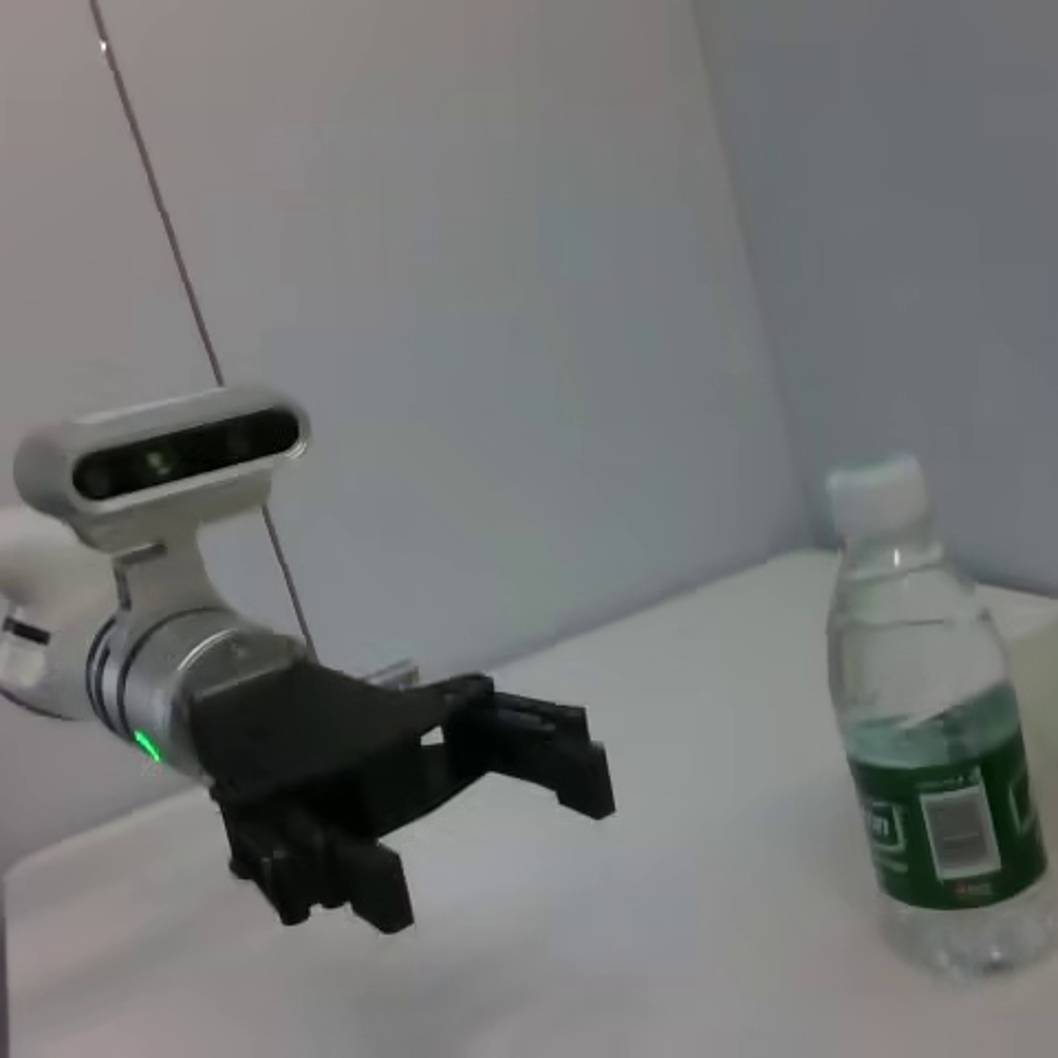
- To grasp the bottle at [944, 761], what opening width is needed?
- approximately 0.058 metres
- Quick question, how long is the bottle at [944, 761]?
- approximately 0.177 metres
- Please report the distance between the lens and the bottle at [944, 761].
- approximately 0.439 metres
